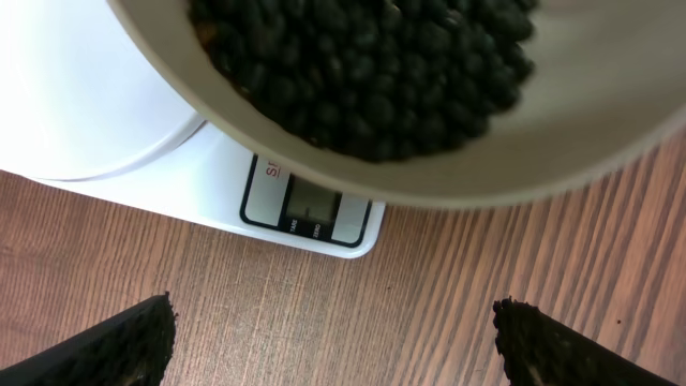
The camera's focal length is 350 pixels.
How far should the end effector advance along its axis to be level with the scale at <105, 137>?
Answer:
approx. 6.2cm
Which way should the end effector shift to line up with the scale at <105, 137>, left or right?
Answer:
left
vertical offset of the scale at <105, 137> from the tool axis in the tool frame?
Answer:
up 3.2cm
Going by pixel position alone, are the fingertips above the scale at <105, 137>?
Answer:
no
